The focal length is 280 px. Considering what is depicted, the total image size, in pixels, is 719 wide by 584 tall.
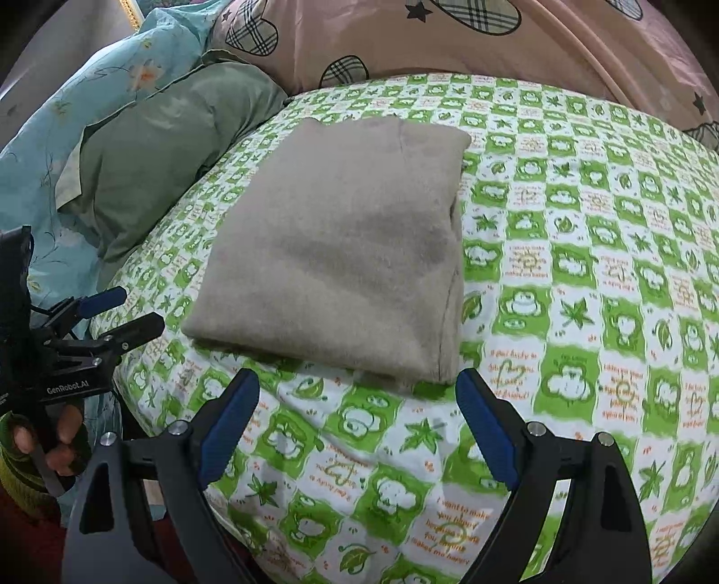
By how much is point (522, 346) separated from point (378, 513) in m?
0.14

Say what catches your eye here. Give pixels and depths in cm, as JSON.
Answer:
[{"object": "garment", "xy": [342, 252], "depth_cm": 19.7}]

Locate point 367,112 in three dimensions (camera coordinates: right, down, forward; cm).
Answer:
(1.8, -30.8, 38.6)

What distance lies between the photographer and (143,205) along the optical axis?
16.32 inches

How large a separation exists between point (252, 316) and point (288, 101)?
0.59m

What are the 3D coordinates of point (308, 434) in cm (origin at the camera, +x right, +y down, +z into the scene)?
(-3.3, 9.3, 17.3)

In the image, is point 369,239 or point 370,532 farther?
point 369,239

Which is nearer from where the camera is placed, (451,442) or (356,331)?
(451,442)

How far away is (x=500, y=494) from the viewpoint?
0.10m

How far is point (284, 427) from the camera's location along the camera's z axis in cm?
17.9

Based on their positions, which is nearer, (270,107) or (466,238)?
(466,238)

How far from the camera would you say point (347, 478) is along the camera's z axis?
15.1cm

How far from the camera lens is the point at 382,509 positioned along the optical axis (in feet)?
0.42

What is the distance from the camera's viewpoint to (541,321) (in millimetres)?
156

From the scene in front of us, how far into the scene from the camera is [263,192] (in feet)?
0.82

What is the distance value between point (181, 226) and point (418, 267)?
42.9cm

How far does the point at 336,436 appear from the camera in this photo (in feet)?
0.54

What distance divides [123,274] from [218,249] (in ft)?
1.17
